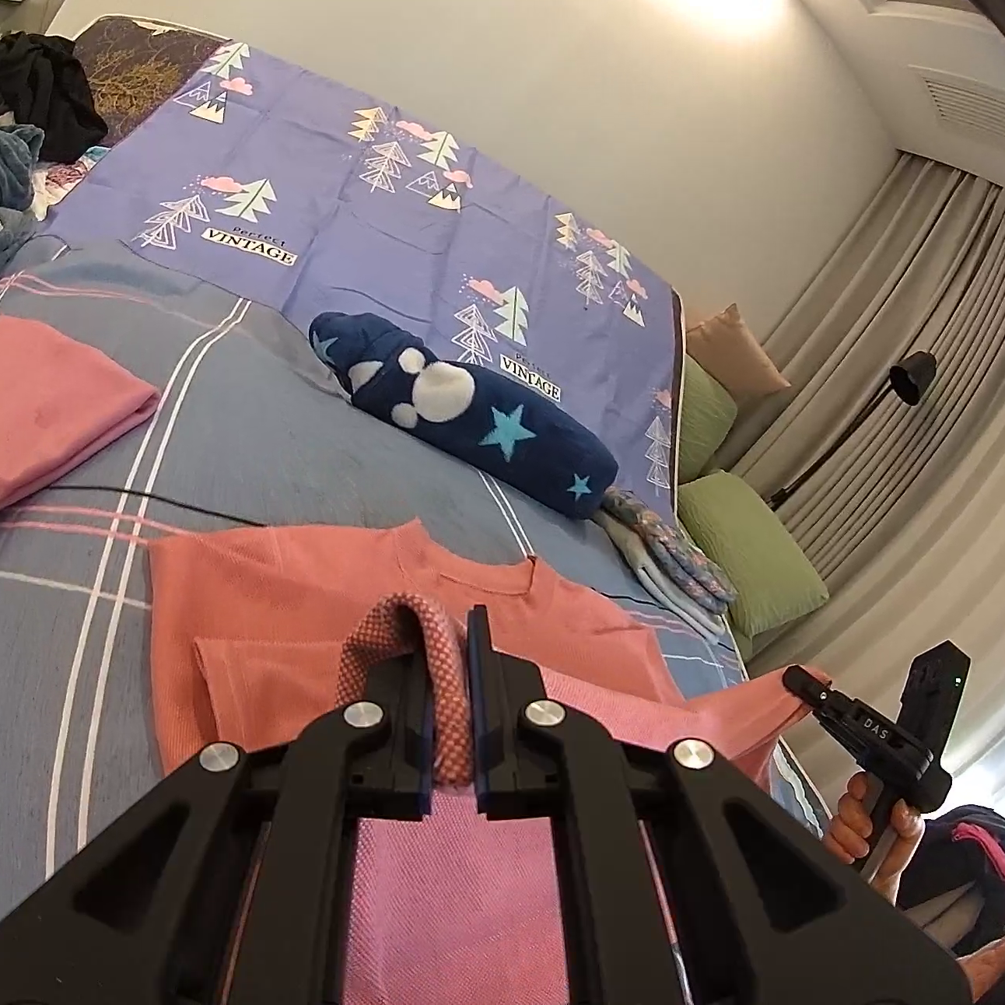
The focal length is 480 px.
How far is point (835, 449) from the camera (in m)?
1.166
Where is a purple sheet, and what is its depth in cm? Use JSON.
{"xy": [276, 185], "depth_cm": 73.5}
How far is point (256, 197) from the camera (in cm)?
70.4
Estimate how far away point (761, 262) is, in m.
1.306
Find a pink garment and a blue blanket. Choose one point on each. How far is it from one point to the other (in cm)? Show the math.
Pink garment: pixel (60, 416), depth ≈ 22.5 cm
Blue blanket: pixel (488, 420), depth ≈ 47.8 cm
Difference across the image ≈ 28.6 cm
Depth difference = 47.8 − 22.5 = 25.3 cm
Distance = √(difference across the image² + depth difference²) = √(28.6² + 25.3²) = 38.2 cm
